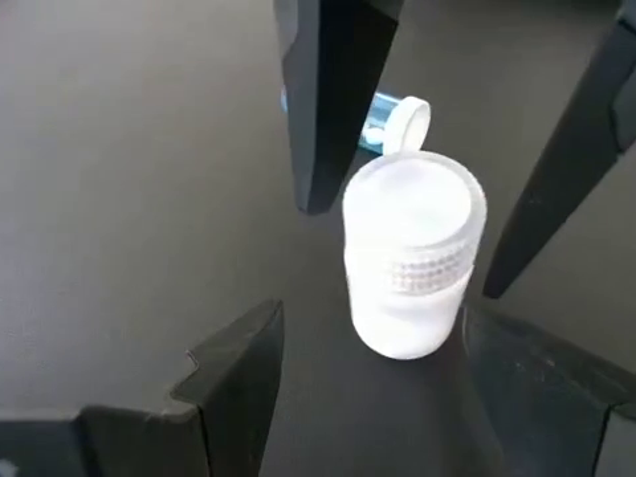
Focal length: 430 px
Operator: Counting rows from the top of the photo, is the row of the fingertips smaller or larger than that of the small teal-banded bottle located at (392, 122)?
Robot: larger
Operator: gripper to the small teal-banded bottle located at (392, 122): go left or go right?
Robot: right
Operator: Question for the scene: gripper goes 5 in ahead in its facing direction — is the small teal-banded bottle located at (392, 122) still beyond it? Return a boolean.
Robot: false
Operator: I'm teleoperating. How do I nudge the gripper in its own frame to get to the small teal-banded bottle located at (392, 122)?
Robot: 1.1 cm right, 4.2 cm up, 7.5 cm forward
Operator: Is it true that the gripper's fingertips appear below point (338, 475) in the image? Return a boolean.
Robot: false
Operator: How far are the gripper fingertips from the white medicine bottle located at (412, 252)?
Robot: 2.9 cm
